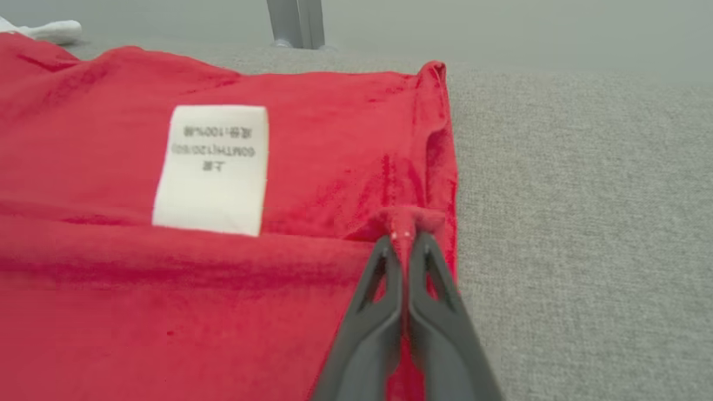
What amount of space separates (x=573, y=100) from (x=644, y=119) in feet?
0.128

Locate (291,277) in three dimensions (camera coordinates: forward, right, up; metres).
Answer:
(0.130, -0.019, -0.023)

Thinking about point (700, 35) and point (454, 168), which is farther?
point (700, 35)

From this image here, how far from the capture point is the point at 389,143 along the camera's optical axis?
0.194 metres

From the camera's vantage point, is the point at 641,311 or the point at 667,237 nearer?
the point at 641,311

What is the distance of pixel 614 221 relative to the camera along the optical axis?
0.164 m

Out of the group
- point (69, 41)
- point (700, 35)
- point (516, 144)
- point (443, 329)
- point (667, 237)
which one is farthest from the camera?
point (700, 35)

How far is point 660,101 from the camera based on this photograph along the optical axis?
0.242 metres

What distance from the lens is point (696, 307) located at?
0.134 m

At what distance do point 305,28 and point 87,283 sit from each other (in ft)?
1.723

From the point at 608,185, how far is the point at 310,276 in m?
0.137

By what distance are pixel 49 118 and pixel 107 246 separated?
10.8 cm

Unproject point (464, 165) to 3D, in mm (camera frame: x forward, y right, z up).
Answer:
(190, 49, 15)

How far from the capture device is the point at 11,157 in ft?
0.617

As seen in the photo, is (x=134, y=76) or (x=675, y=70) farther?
(x=675, y=70)

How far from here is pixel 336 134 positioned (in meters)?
0.202

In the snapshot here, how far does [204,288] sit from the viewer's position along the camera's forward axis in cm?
13.4

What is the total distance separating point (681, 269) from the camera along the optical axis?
0.479 feet

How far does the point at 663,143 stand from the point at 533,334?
0.145 metres

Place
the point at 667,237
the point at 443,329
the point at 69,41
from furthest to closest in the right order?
the point at 69,41
the point at 667,237
the point at 443,329

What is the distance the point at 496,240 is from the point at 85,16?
0.732 meters

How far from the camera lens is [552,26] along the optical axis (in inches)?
20.57

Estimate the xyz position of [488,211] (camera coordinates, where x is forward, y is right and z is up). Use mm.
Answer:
(168, 53, -5)
